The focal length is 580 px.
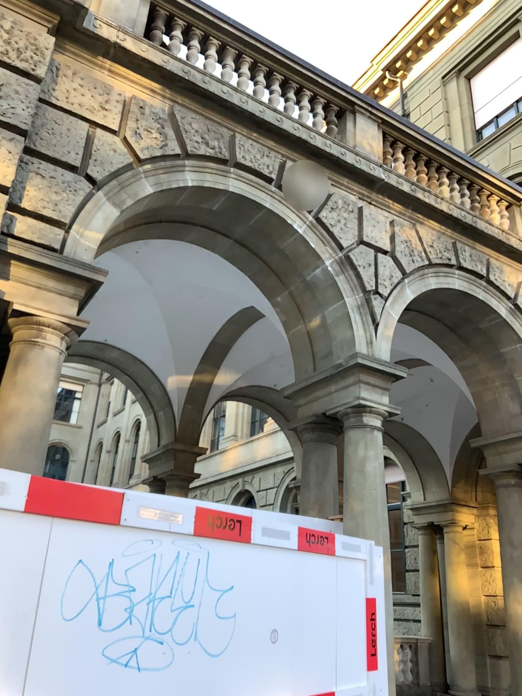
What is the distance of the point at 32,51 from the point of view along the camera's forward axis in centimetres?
433

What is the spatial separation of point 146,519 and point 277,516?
3.97 ft

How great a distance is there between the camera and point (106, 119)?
4754mm

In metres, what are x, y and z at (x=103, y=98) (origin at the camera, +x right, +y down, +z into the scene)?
(-1.30, -2.02, 4.82)

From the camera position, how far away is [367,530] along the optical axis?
495 cm

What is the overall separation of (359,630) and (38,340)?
3134 millimetres

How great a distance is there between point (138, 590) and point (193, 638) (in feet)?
1.55

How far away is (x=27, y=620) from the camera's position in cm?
229

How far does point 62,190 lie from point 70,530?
2717mm

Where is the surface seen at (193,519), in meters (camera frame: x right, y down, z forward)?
(-0.36, 0.95, 3.08)

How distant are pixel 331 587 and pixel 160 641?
5.41 ft

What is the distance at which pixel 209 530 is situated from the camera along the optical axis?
126 inches

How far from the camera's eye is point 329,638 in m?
3.92

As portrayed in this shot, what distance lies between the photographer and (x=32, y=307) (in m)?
3.94

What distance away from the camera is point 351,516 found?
499 centimetres

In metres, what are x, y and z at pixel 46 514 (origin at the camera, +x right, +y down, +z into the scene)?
(-0.89, 0.72, 2.42)

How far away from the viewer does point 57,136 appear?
438 centimetres
